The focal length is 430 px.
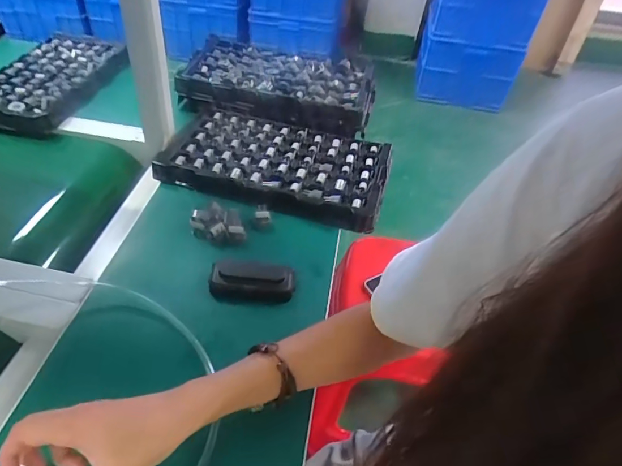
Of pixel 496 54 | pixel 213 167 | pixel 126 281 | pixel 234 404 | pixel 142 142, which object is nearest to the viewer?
pixel 234 404

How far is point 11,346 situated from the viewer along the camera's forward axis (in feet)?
1.699

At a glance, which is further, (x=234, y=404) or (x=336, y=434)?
(x=336, y=434)

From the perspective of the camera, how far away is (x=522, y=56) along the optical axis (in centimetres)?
239.2

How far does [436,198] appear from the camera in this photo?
2.053m

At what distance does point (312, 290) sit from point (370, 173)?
23.2 centimetres

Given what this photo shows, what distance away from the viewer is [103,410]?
1.121 feet

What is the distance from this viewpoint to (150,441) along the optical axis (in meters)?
0.334

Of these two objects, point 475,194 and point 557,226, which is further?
point 475,194

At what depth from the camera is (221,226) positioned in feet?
1.996

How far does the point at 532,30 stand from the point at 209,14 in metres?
1.752

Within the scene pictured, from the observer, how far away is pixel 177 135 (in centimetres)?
73.9

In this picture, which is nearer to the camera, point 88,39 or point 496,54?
point 88,39

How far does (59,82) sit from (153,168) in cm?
33.3

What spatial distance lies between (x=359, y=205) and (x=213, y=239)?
228mm

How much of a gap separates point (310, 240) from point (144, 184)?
0.303 metres

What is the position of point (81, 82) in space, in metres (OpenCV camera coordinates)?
(-0.467, -0.306, 0.845)

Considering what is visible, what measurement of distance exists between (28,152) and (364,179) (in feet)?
2.005

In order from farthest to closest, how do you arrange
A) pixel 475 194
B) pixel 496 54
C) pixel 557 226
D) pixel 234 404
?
1. pixel 496 54
2. pixel 234 404
3. pixel 475 194
4. pixel 557 226

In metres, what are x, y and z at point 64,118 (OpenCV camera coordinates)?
(-0.469, -0.218, 0.786)

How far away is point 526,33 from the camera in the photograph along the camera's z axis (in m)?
2.339

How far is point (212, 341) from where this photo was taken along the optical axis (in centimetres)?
49.9

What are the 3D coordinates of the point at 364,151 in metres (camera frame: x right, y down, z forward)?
(0.092, -0.142, 0.766)
